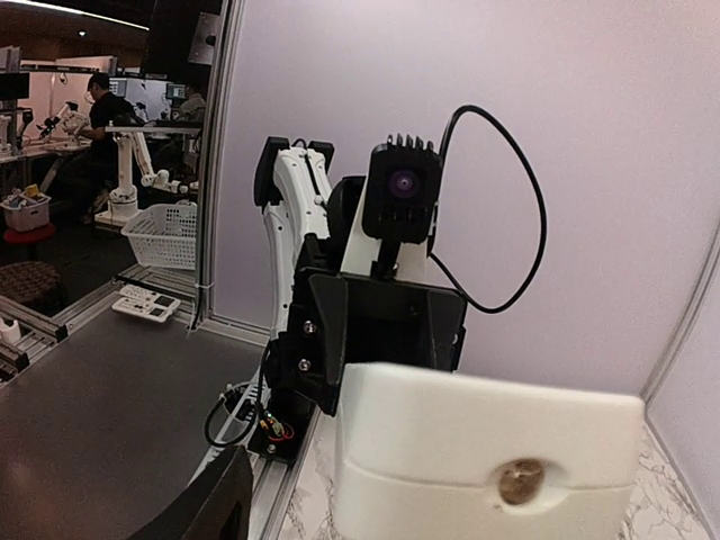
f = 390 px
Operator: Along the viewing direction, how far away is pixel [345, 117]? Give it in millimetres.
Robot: 616 millimetres.
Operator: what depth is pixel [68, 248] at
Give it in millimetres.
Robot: 2278 millimetres.
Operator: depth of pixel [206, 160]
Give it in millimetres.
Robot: 656 millimetres.
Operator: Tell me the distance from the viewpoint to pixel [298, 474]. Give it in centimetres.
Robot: 46.3 centimetres.
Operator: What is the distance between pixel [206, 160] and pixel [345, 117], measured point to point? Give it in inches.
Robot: 10.4 inches.
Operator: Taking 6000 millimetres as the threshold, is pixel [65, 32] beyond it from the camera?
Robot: No.
